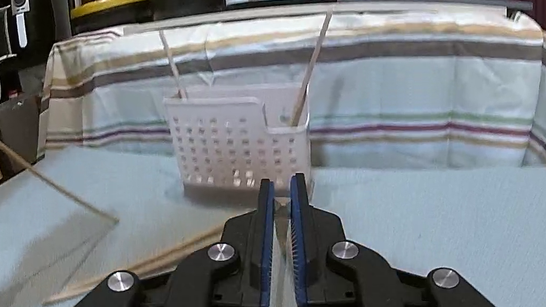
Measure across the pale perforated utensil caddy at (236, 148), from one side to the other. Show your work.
Physical size ≈ 13.9 cm
Opposite edges: (235, 86), (238, 189)
Size in pixels = sqrt((238 - 235)^2 + (189 - 86)^2) = 103 px
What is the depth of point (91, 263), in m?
0.296
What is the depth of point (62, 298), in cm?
23.7
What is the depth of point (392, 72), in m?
0.514
